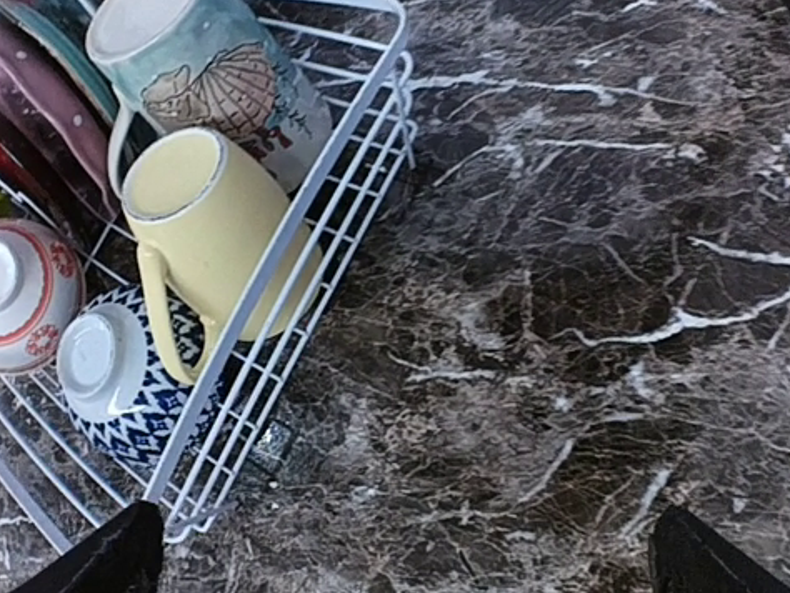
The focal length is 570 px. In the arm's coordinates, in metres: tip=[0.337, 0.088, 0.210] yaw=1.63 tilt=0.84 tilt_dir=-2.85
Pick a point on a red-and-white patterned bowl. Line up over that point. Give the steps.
Red-and-white patterned bowl: pixel (12, 290)
Spot straight below the gripper: (510, 493)
Offset right in the image ≈ -0.280 m
Offset up in the image ≈ 0.104 m
Image right, in the arm's axes = (cos(yaw), sin(yaw)) = (cos(1.63), sin(1.63)) = (-0.059, 0.998)
Image up, in the arm's axes = (-sin(yaw), cos(yaw)) = (-0.998, -0.059)
Move = offset right * image right + offset up * image up = -0.280 * (-0.059, 0.998) + 0.104 * (-0.998, -0.059) = (-0.087, -0.286) m
New position = tip + move = (0.337, 0.088) + (-0.087, -0.286) = (0.250, -0.198) m
Length of the move = sqrt((-0.087)^2 + (-0.286)^2) = 0.299 m
Lined up already (within 0.02 m)? 0.299 >= 0.02, so no
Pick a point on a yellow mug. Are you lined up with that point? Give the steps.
Yellow mug: pixel (205, 207)
Spot straight below the gripper: (510, 493)
Offset right in the image ≈ -0.110 m
Offset up in the image ≈ 0.120 m
Image right, in the arm's axes = (cos(yaw), sin(yaw)) = (cos(1.63), sin(1.63)) = (-0.059, 0.998)
Image up, in the arm's axes = (-sin(yaw), cos(yaw)) = (-0.998, -0.059)
Move = offset right * image right + offset up * image up = -0.110 * (-0.059, 0.998) + 0.120 * (-0.998, -0.059) = (-0.113, -0.117) m
New position = tip + move = (0.337, 0.088) + (-0.113, -0.117) = (0.224, -0.029) m
Length of the move = sqrt((-0.113)^2 + (-0.117)^2) = 0.163 m
Lined up (within 0.02 m)? 0.163 >= 0.02, so no
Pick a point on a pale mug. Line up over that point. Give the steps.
Pale mug: pixel (182, 49)
Spot straight below the gripper: (510, 493)
Offset right in the image ≈ -0.119 m
Offset up in the image ≈ 0.189 m
Image right, in the arm's axes = (cos(yaw), sin(yaw)) = (cos(1.63), sin(1.63)) = (-0.059, 0.998)
Image up, in the arm's axes = (-sin(yaw), cos(yaw)) = (-0.998, -0.059)
Move = offset right * image right + offset up * image up = -0.119 * (-0.059, 0.998) + 0.189 * (-0.998, -0.059) = (-0.182, -0.130) m
New position = tip + move = (0.337, 0.088) + (-0.182, -0.130) = (0.155, -0.042) m
Length of the move = sqrt((-0.182)^2 + (-0.130)^2) = 0.224 m
Lined up already (within 0.02 m)? 0.224 >= 0.02, so no
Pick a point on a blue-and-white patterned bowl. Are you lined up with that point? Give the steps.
Blue-and-white patterned bowl: pixel (124, 398)
Spot straight below the gripper: (510, 493)
Offset right in the image ≈ -0.192 m
Offset up in the image ≈ 0.044 m
Image right, in the arm's axes = (cos(yaw), sin(yaw)) = (cos(1.63), sin(1.63)) = (-0.059, 0.998)
Image up, in the arm's axes = (-sin(yaw), cos(yaw)) = (-0.998, -0.059)
Move = offset right * image right + offset up * image up = -0.192 * (-0.059, 0.998) + 0.044 * (-0.998, -0.059) = (-0.033, -0.194) m
New position = tip + move = (0.337, 0.088) + (-0.033, -0.194) = (0.304, -0.106) m
Length of the move = sqrt((-0.033)^2 + (-0.194)^2) = 0.197 m
Lined up (within 0.02 m)? 0.197 >= 0.02, so no
